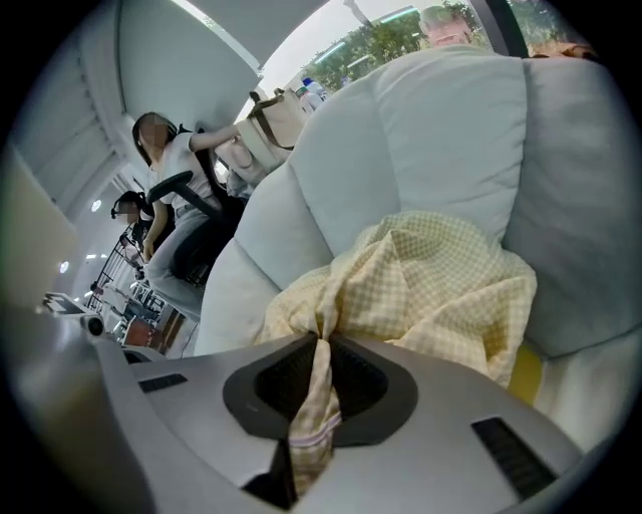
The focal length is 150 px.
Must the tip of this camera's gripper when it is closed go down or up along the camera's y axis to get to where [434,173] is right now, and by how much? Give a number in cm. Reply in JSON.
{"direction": "up", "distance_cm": 15.6}

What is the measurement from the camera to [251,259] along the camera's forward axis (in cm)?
36.7

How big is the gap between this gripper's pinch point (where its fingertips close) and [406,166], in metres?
0.223

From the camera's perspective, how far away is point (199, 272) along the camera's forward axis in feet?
2.292

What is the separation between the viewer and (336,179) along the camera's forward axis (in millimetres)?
251

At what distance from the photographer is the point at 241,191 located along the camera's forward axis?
68.1 cm

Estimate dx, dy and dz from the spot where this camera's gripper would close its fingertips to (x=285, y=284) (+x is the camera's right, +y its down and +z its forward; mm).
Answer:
(-75, 6, 215)

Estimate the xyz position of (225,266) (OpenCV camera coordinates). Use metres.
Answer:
(-0.255, 0.023, 0.353)

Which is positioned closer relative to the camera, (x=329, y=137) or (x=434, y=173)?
(x=434, y=173)

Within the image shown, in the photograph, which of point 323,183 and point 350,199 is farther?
point 323,183

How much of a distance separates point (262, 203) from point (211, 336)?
326 mm

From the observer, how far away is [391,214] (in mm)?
209

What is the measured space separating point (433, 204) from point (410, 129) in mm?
106

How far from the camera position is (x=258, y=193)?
36.4 centimetres

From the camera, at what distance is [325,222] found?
0.967 feet

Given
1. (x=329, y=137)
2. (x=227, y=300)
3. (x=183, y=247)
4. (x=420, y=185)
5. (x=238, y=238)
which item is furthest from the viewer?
(x=183, y=247)

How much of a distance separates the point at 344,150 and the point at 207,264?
0.873 metres

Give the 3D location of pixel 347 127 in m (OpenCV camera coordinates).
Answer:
(0.042, -0.223, 0.211)

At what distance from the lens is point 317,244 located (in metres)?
0.308

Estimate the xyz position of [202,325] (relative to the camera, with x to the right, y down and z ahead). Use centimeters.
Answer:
(-27.9, 15.7, 27.7)

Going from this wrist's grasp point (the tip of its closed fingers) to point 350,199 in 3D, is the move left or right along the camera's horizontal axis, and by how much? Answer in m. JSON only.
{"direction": "right", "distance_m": 0.053}

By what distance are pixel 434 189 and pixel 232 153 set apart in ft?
2.332

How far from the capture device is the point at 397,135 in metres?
0.164

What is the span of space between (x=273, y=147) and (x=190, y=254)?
58.4cm

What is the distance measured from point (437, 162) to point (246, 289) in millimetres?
404

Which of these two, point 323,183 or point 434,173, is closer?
point 434,173

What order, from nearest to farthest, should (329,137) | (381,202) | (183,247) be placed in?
1. (381,202)
2. (329,137)
3. (183,247)
